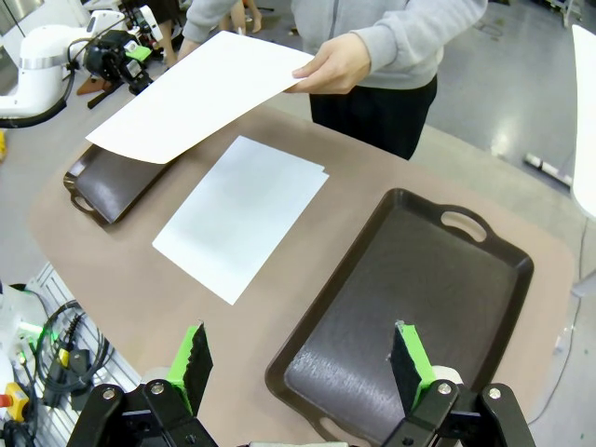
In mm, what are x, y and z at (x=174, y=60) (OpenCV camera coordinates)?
(-996, -1379, 2287)

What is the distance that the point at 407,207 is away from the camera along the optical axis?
556 mm

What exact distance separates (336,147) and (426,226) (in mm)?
241

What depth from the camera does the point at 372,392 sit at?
0.43m

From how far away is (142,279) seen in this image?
570 mm

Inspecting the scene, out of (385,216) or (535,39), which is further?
(535,39)

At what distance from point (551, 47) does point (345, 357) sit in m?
3.46

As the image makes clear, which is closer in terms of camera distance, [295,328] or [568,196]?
[295,328]

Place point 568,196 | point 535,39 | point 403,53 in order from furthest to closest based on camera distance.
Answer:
point 535,39
point 568,196
point 403,53

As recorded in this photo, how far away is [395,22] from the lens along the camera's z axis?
1.388ft

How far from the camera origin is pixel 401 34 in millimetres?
426

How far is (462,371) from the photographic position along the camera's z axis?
419mm

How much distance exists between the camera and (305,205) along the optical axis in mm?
597

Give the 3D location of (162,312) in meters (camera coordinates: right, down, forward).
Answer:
(-0.237, 0.135, 0.535)

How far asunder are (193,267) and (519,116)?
2.17 metres

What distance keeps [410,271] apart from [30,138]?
3.71 metres

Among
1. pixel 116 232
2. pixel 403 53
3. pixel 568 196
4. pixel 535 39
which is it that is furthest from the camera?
pixel 535 39

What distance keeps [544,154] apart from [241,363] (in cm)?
204.5

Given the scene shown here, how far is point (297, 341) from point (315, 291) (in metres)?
0.09

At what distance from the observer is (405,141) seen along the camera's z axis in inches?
34.65

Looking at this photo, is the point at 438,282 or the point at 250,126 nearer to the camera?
the point at 438,282

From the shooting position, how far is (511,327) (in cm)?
41.5

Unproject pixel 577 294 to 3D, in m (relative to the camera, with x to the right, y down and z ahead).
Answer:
(1.334, 0.292, 1.195)
